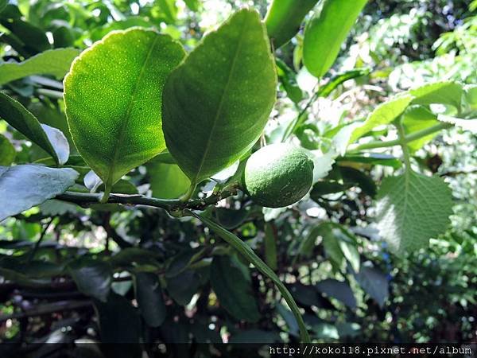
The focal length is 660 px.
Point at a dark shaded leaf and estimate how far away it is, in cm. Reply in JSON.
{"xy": [234, 288], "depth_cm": 64.9}
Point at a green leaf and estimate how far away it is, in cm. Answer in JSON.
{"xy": [219, 98], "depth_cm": 30.5}
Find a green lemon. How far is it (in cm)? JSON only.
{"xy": [278, 175], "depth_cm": 33.7}
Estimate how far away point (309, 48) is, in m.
0.503
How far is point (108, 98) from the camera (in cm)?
32.6
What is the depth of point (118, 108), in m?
0.330
